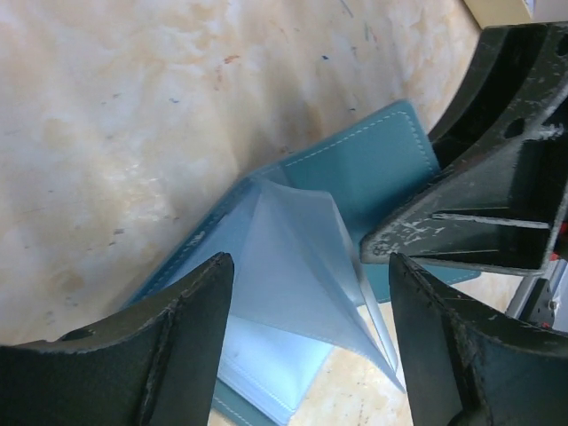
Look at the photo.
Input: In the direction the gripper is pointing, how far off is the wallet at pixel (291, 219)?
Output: approximately 2.2 centimetres
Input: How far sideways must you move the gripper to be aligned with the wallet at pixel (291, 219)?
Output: left by 0.8 centimetres
